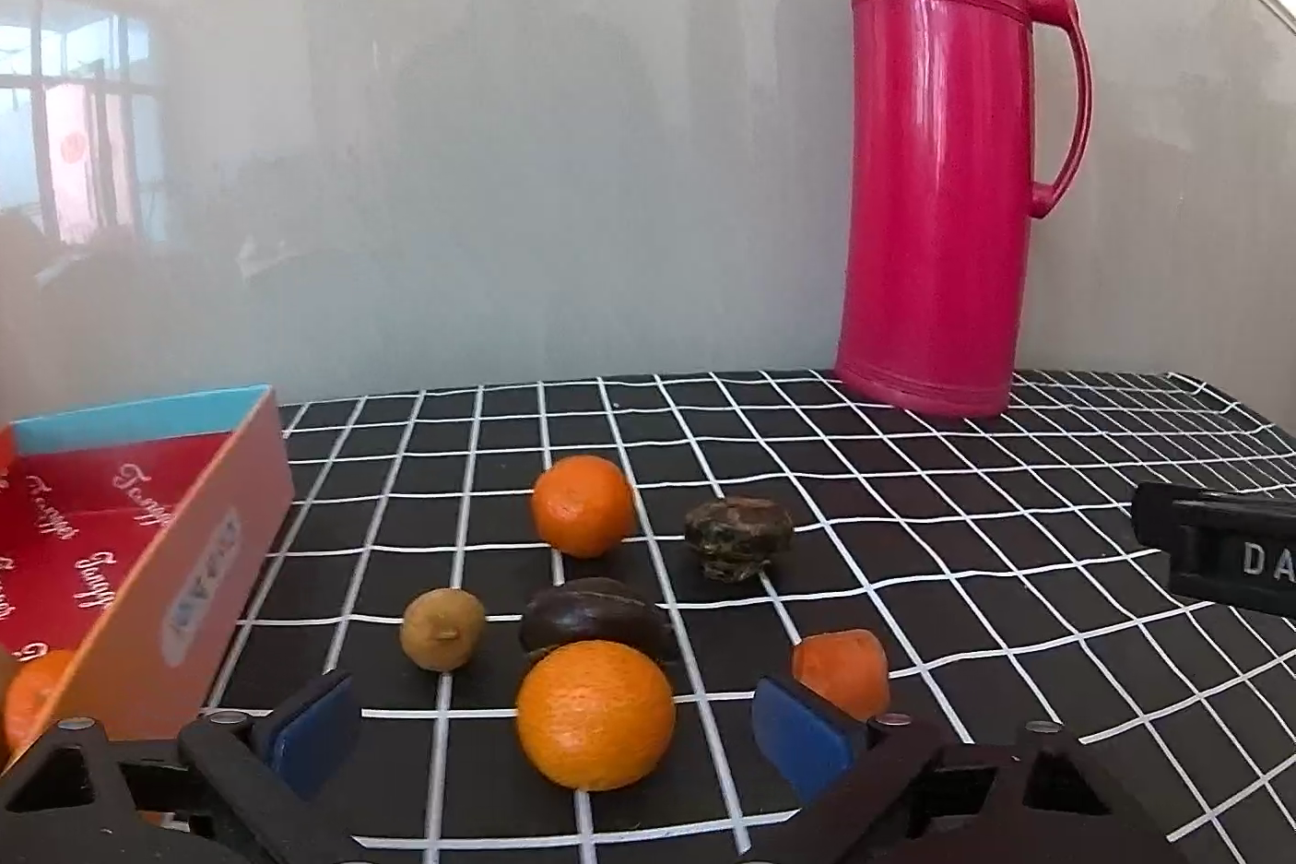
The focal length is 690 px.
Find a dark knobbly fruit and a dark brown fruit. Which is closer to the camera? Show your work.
Dark knobbly fruit: at (736, 536), depth ≈ 23.9 cm
Dark brown fruit: at (592, 621), depth ≈ 18.6 cm
Depths: 18.6 < 23.9
Answer: dark brown fruit
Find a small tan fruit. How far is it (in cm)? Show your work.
Location: (441, 628)
Edge pixels: (431, 671), (452, 587)
Span in the image = √((452 − 431)² + (671 − 587)²) = 87 px
True span ≈ 2.7 cm
Distance = focal length × true span ÷ span in the image = 690 × 2.7 ÷ 87 = 21.4 cm
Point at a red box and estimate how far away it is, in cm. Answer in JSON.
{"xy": [99, 562], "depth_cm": 26.9}
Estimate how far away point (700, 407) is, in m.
0.411
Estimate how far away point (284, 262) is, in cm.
44.2
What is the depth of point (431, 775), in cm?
18.0
